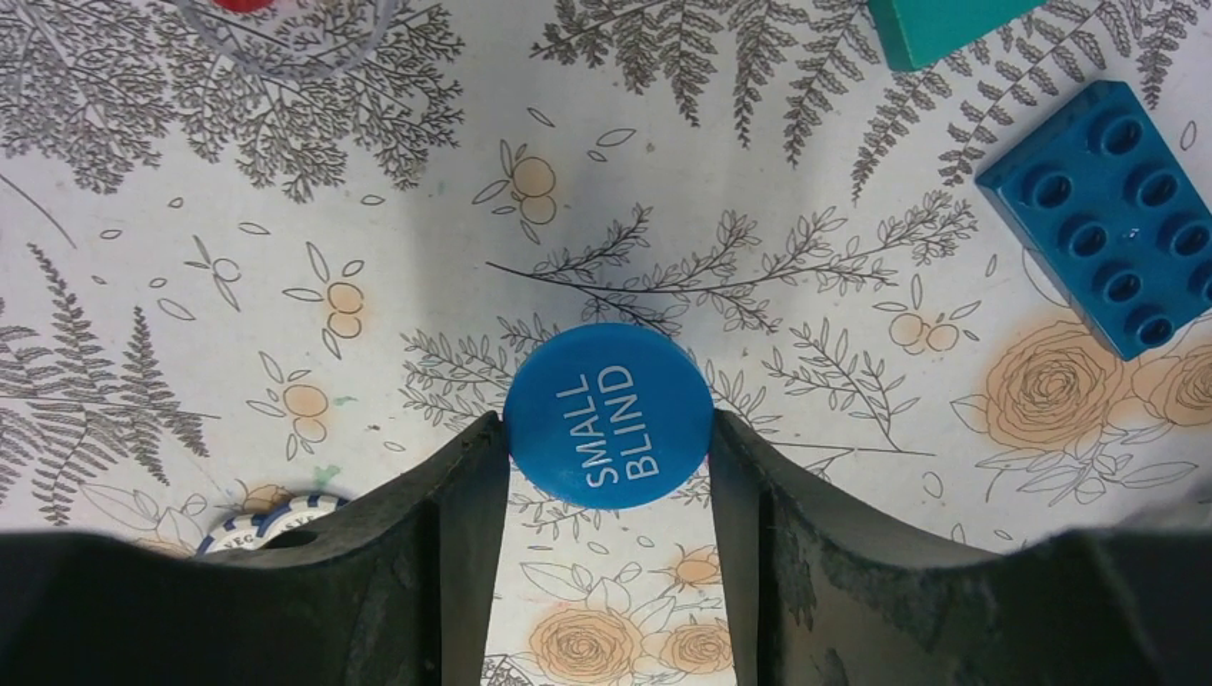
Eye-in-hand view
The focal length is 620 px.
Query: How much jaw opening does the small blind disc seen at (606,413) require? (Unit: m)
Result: 0.05 m
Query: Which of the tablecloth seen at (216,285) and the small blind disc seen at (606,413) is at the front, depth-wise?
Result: the small blind disc
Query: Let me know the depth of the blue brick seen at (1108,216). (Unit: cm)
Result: 14 cm
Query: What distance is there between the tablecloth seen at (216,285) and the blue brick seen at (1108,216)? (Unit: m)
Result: 0.22 m
